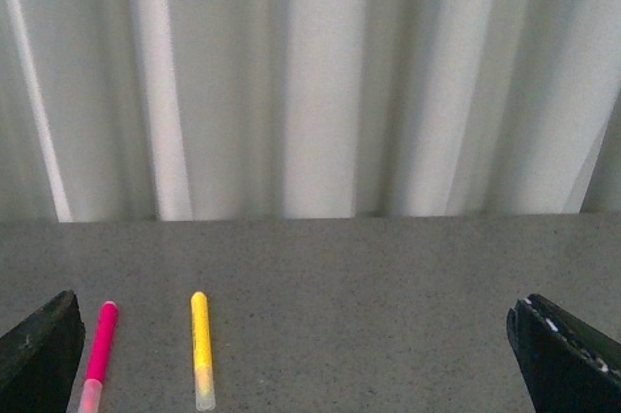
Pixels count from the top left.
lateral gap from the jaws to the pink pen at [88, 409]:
Left: 5.2 inches
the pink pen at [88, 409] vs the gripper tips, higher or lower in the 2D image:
Lower
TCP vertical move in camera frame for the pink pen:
Down
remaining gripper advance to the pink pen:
7.6 inches
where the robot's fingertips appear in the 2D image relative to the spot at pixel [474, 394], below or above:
Above
